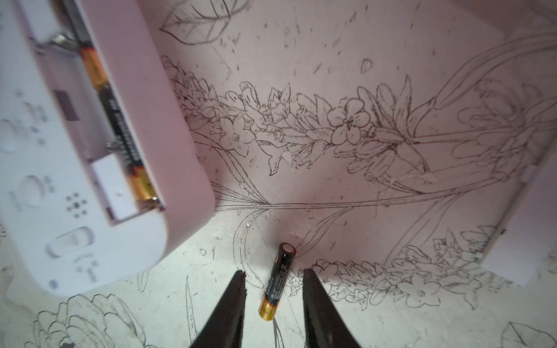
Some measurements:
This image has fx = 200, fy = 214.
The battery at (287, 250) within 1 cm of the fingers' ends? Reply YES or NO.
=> NO
